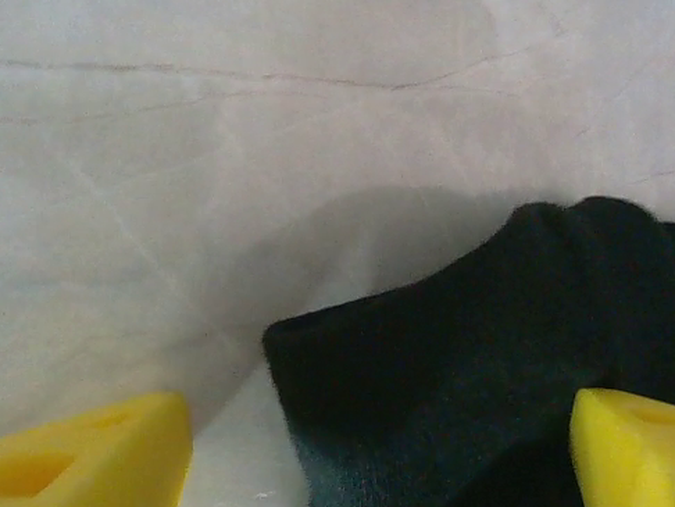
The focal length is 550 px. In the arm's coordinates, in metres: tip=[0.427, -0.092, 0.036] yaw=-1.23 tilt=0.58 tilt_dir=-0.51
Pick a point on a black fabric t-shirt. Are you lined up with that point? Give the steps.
Black fabric t-shirt: at (428, 391)
Where the gripper would land: (380, 419)
Gap right in the image: about 0.006 m
Gap up in the image: about 0.007 m
Image right, in the arm's axes = (cos(yaw), sin(yaw)) = (cos(-1.23), sin(-1.23)) = (0.334, -0.942)
Image up, in the arm's axes = (-sin(yaw), cos(yaw)) = (0.942, 0.334)
Move = gap right * image right + gap up * image up = 0.006 * (0.334, -0.942) + 0.007 * (0.942, 0.334) = (0.009, -0.003) m
Goal = tip + move = (0.427, -0.092) + (0.009, -0.003) = (0.436, -0.095) m
Distance to move = sqrt(0.009^2 + (-0.003)^2) = 0.009 m
Lined up (within 0.02 m)? 0.009 < 0.02, so yes
